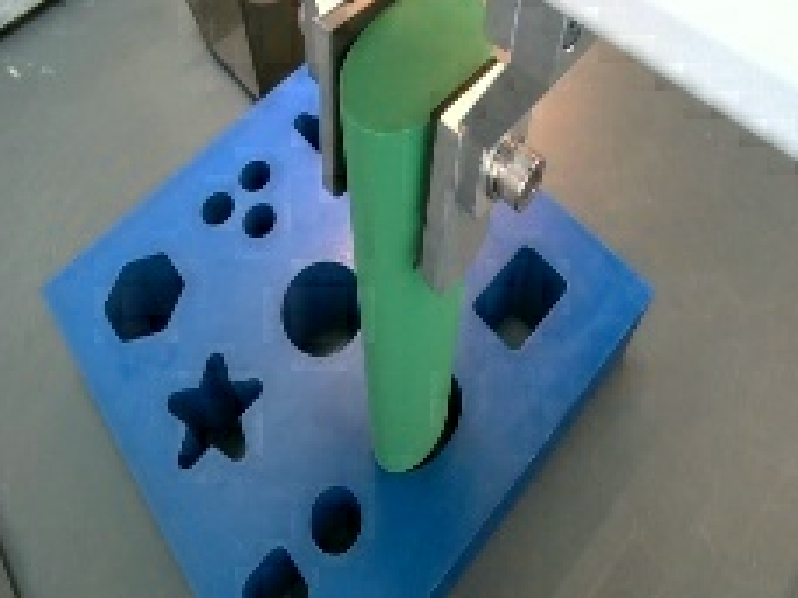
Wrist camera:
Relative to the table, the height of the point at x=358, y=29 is 19.7 centimeters.
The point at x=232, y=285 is 4.9 centimeters above the table.
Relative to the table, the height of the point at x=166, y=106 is 0.0 centimeters.
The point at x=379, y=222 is 17.5 centimeters above the table.
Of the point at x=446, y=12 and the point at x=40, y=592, the point at x=446, y=12 is higher.
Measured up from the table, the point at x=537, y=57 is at 21.6 centimeters.
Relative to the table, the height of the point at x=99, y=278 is 4.9 centimeters.
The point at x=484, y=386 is 4.9 centimeters above the table.
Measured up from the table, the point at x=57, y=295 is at 5.0 centimeters.
